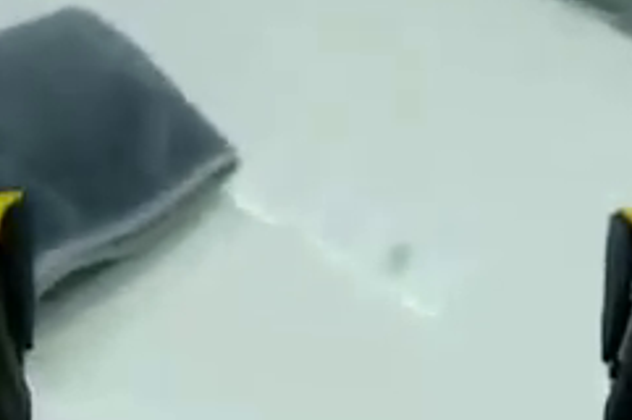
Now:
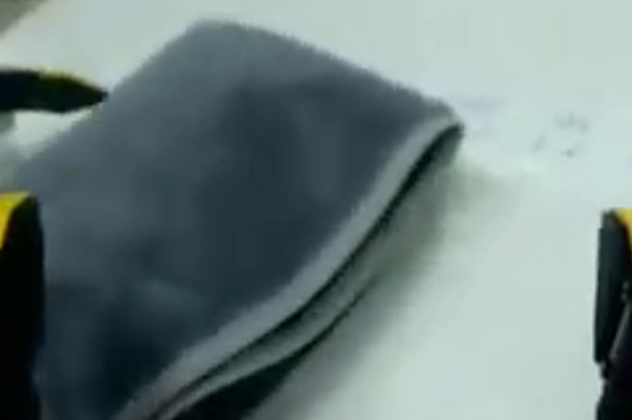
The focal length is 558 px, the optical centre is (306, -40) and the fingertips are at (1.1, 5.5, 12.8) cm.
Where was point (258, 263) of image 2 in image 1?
[106, 191]
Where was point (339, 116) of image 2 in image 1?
[173, 122]
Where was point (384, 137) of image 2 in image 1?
[198, 152]
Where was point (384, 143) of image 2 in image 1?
[196, 153]
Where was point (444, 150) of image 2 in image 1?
[226, 174]
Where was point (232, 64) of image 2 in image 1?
[112, 52]
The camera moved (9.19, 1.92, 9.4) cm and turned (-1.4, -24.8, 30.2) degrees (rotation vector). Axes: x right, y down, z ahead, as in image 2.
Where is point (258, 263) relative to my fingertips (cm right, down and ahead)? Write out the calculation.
In image 1: (106, 191)
Lens distortion: large, but it has little effect on this depth
With the camera's turn undone = (106, 191) rotated by (1.4, 24.8, -30.2) degrees = (481, 178)
Disparity in x = 481 − 258 = 223 px
Pixels from centre = 481 − 306 = 175 px
Depth = (focal length × move right − pixels from centre × move ahead) / disparity = (558 × 9.19 − 175 × 9.4) / 223 = (5128.02 − 1645) / 223 = 3483.02 / 223 = 15.6 cm
Right of the camera ≈ -1.5 cm
Down from the camera ≈ 9.5 cm
From the fingertips = (right, down, depth) − fingertips = (-1.5, 9.5, 15.6) − (1.1, 5.5, 12.8) = (-2.6, 4.0, 2.8) cm
Would closing now pinch that exact spot? no
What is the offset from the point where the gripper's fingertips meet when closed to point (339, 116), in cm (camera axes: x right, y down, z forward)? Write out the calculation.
In image 1: (173, 122)
Lens distortion: small
With the camera's turn undone = (173, 122) rotated by (1.4, 24.8, -30.2) degrees = (506, 93)
Disparity in x = 506 − 339 = 167 px
Pixels from centre = 506 − 306 = 200 px
Depth = (focal length × move right − pixels from centre × move ahead) / disparity = (558 × 9.19 − 200 × 9.4) / 167 = (5128.02 − 1880) / 167 = 3248.02 / 167 = 19.4 cm
Right of the camera ≈ 1.2 cm
Down from the camera ≈ 5.6 cm
From the fingertips = (right, down, depth) − fingertips = (1.2, 5.6, 19.4) − (1.1, 5.5, 12.8) = (0.1, 0.1, 6.6) cm
Would closing now pinch that exact spot? no
